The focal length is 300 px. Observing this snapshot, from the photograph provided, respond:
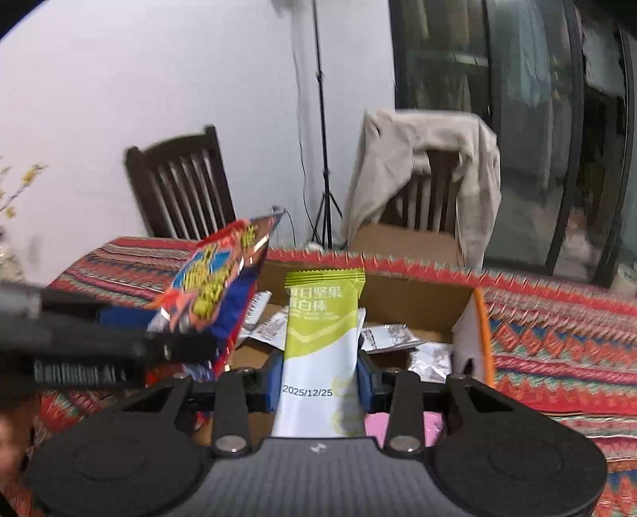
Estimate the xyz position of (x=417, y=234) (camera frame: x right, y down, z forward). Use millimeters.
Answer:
(344, -186, 994)

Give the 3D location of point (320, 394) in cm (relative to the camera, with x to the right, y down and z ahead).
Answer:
(0.0, 4.3, 11.5)

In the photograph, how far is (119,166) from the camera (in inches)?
24.13

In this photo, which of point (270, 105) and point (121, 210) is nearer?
point (121, 210)

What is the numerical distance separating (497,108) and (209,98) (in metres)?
1.45

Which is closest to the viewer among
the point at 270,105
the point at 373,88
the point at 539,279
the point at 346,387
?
the point at 346,387

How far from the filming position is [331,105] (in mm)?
1342

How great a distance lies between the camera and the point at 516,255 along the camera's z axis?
5.409ft

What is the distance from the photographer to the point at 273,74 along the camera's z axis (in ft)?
3.63

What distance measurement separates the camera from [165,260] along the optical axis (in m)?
0.51

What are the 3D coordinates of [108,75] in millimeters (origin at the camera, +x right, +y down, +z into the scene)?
(-559, -559, 469)

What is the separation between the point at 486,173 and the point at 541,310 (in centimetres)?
68.2

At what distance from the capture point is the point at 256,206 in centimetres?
128.7

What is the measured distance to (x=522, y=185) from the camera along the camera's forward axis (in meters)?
1.58

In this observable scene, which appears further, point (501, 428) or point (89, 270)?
point (89, 270)

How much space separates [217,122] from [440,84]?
4.261 ft

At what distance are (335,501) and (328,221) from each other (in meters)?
1.72

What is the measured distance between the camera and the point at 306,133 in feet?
4.64

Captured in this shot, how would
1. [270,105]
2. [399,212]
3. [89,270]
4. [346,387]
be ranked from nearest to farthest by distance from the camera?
1. [346,387]
2. [89,270]
3. [399,212]
4. [270,105]

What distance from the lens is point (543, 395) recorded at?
220 millimetres

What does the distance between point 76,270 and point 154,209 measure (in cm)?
29.4

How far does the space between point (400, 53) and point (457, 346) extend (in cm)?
165.1

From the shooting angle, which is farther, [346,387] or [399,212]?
[399,212]
